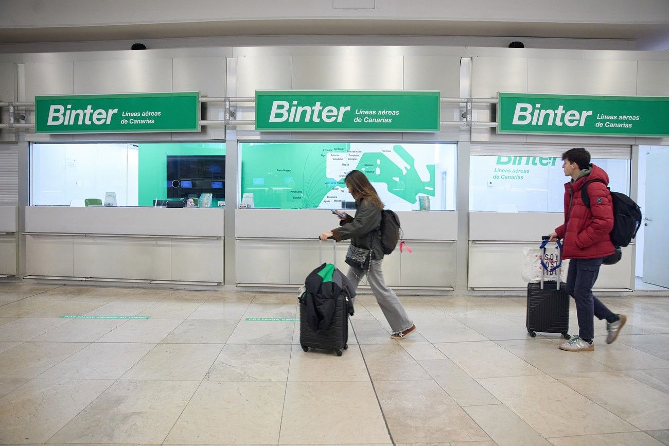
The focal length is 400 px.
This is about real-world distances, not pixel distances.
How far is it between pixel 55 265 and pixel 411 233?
6232 millimetres

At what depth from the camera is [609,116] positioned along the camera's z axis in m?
6.53

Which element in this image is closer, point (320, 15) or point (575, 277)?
point (575, 277)

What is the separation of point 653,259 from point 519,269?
127 inches

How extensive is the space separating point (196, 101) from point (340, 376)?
5.27 meters

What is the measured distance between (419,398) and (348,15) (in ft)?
20.8

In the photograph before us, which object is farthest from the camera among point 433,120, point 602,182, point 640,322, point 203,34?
point 203,34

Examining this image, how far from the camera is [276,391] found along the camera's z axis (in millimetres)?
2887

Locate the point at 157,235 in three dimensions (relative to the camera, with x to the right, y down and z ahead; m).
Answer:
(-3.00, 0.21, 6.78)

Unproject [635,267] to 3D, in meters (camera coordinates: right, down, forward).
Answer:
(5.24, 0.77, 6.96)

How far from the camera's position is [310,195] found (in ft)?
22.9

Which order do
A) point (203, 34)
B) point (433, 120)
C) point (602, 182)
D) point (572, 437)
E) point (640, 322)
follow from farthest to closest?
1. point (203, 34)
2. point (433, 120)
3. point (640, 322)
4. point (602, 182)
5. point (572, 437)

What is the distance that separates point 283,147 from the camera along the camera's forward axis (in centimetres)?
700

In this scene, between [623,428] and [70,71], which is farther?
[70,71]

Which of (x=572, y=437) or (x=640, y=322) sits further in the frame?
(x=640, y=322)

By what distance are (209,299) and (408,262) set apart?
3.23 meters

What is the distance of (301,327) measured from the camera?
3.76 m

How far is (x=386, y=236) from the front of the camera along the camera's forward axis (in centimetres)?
397

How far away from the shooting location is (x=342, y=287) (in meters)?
3.66

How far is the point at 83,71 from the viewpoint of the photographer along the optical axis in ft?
22.9

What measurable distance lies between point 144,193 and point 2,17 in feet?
13.3

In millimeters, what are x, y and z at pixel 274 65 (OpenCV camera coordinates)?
(-1002, -2641, 6676)

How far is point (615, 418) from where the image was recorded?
2.50 m
